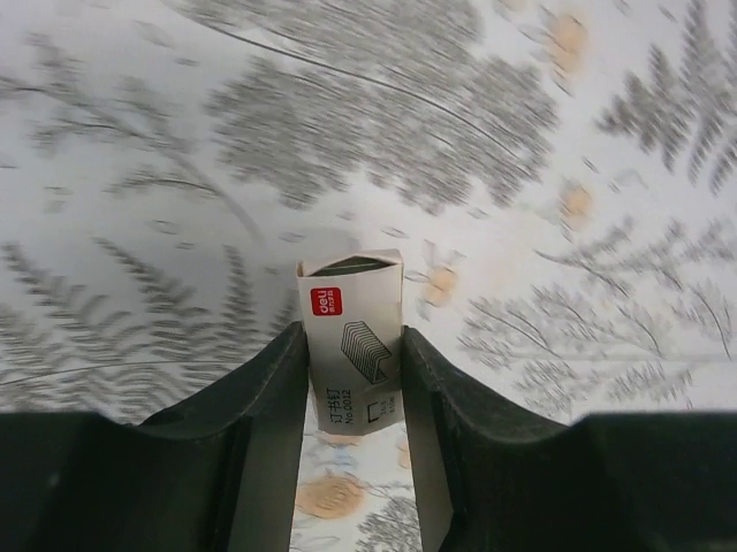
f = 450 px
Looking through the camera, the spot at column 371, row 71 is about 147 millimeters away.
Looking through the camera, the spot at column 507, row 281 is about 184 millimeters away.
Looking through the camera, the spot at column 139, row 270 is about 159 millimeters away.
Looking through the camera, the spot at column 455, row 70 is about 151 millimeters away.
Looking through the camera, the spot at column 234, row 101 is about 144 millimeters away.
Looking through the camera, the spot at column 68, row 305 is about 159 millimeters away.
